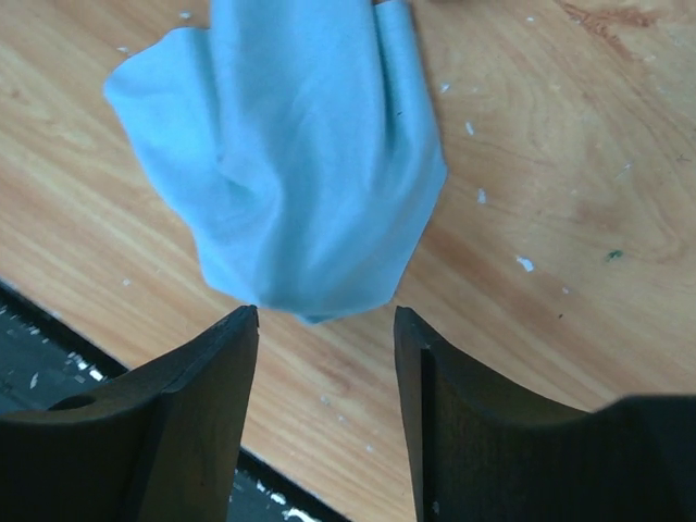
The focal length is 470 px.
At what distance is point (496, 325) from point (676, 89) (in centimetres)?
8.6

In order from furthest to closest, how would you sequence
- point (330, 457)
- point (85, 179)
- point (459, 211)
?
1. point (330, 457)
2. point (85, 179)
3. point (459, 211)

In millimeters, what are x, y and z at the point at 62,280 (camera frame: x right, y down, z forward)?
(-119, 8, 193)

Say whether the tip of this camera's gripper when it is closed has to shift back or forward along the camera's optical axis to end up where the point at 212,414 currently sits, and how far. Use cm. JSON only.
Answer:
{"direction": "back", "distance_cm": 5.1}

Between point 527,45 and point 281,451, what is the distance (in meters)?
0.177

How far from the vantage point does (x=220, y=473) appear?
104 millimetres

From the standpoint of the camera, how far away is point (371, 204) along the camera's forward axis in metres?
0.140

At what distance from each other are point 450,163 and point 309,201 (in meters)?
0.045

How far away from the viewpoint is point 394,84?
0.441ft

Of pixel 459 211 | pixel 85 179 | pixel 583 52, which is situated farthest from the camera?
pixel 85 179

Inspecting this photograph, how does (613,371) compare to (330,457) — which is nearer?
(613,371)

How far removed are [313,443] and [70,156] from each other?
148 millimetres

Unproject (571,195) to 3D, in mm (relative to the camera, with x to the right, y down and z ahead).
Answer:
(67, -20, 141)

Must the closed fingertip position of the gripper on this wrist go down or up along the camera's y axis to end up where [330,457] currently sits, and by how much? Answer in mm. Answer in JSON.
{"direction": "down", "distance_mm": 64}

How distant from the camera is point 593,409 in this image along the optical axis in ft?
0.536

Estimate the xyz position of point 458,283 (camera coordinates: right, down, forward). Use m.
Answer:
(0.037, 0.007, 0.157)

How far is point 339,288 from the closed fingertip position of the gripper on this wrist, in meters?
0.011

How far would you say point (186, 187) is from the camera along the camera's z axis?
15.9 cm

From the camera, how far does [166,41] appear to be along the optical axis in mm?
145

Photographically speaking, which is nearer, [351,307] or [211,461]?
[211,461]

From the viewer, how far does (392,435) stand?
0.608 feet

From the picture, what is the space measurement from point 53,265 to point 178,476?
15.0cm

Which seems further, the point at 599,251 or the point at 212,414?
the point at 599,251

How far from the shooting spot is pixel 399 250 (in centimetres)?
15.2

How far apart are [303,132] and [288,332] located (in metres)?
0.076

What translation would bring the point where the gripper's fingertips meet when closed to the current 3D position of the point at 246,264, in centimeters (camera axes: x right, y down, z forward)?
(-2.5, -1.7, 0.1)

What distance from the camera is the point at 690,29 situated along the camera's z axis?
12.1 cm
